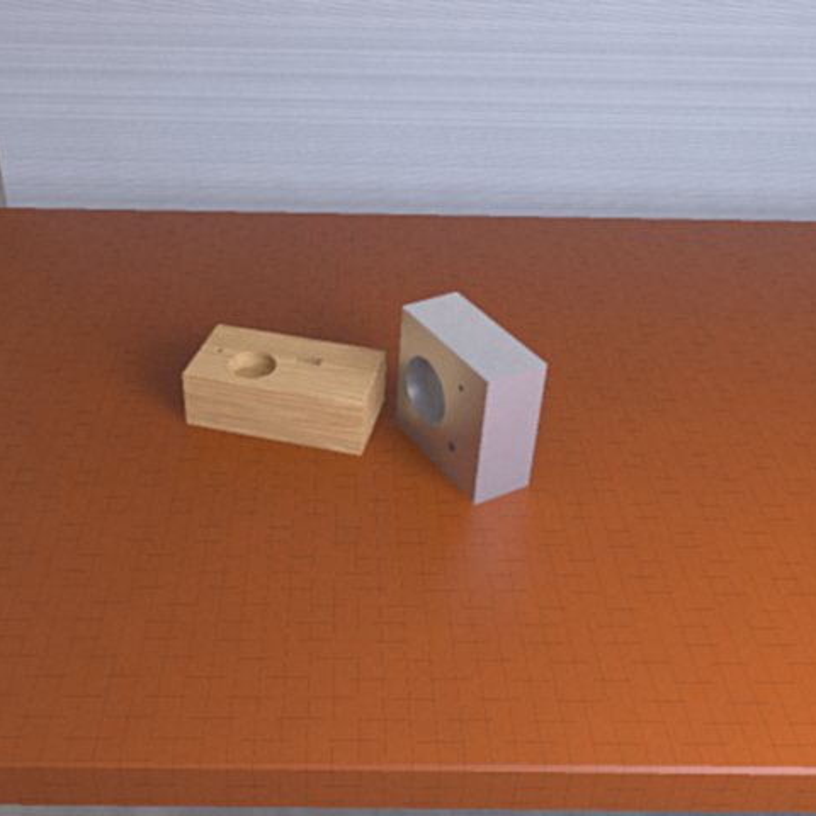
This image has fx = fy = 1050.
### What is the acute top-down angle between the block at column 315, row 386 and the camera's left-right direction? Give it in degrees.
approx. 12 deg

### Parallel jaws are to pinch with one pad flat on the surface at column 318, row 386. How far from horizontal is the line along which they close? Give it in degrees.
approx. 89 deg

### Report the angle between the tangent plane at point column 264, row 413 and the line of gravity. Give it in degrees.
approx. 0 deg

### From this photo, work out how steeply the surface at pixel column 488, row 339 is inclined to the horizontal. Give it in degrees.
approx. 0 deg

